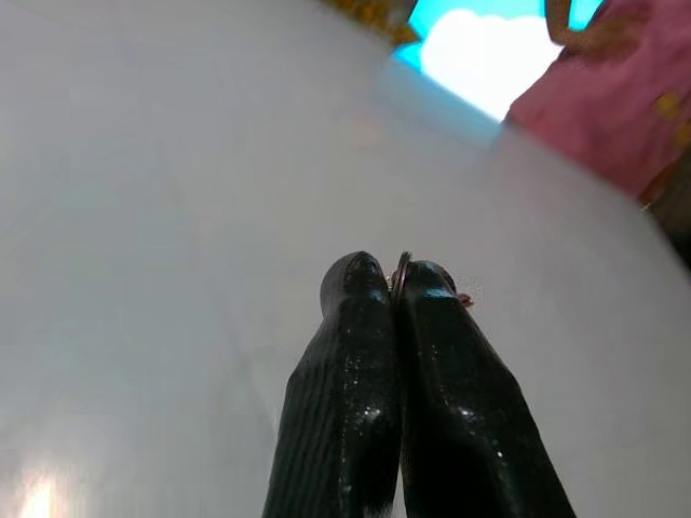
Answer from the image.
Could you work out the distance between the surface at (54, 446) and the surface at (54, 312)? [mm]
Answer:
Just about 40mm.
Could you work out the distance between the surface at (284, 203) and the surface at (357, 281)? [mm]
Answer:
Just about 151mm.
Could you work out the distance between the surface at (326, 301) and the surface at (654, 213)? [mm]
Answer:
Just about 982mm.
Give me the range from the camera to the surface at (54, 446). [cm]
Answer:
Roughly 10.5cm.
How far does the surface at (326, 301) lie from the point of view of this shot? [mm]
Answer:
About 85mm.
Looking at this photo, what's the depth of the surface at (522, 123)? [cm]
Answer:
Its depth is about 88.2cm.
